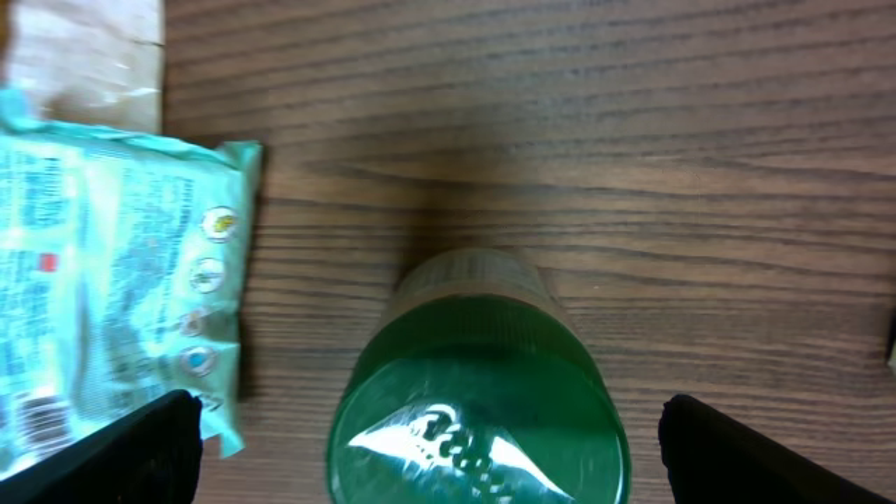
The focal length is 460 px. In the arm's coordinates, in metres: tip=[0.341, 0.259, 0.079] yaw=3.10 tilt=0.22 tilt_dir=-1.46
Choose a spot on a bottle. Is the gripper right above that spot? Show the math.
Bottle: at (478, 422)
Where the gripper would land: (442, 416)
Offset right in the image ≈ 0.007 m
Offset up in the image ≈ 0.002 m
Image right, in the arm's axes = (cos(yaw), sin(yaw)) = (cos(3.10), sin(3.10)) = (-0.999, 0.042)
Image up, in the arm's axes = (-sin(yaw), cos(yaw)) = (-0.042, -0.999)
Move = offset right × image right + offset up × image up = 0.007 × (-0.999, 0.042) + 0.002 × (-0.042, -0.999) = (-0.007, -0.002) m
New position = tip + move = (0.341, 0.259) + (-0.007, -0.002) = (0.334, 0.257) m
Distance to move = √((-0.007)² + (-0.002)²) = 0.007 m
Lined up (within 0.02 m)? 0.007 < 0.02, so yes
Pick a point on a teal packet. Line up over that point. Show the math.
Teal packet: at (126, 203)
Where the gripper would land: (442, 416)
Offset right in the image ≈ -0.095 m
Offset up in the image ≈ 0.039 m
Image right, in the arm's axes = (cos(yaw), sin(yaw)) = (cos(3.10), sin(3.10)) = (-0.999, 0.042)
Image up, in the arm's axes = (-sin(yaw), cos(yaw)) = (-0.042, -0.999)
Move = offset right × image right + offset up × image up = -0.095 × (-0.999, 0.042) + 0.039 × (-0.042, -0.999) = (0.093, -0.043) m
New position = tip + move = (0.341, 0.259) + (0.093, -0.043) = (0.434, 0.216) m
Distance to move = √(0.093² + (-0.043)²) = 0.102 m
Lined up to begin with (within 0.02 m)? 0.102 ≥ 0.02, so no
